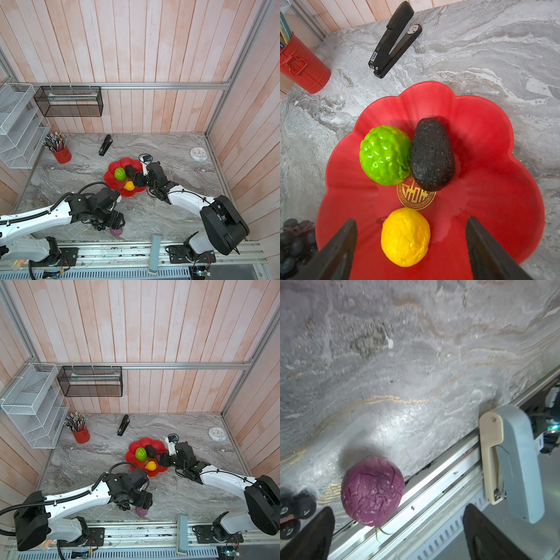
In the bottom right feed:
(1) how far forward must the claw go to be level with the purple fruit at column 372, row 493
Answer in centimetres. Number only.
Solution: 2.9
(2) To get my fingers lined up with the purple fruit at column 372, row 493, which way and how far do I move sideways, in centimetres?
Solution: left by 2.0
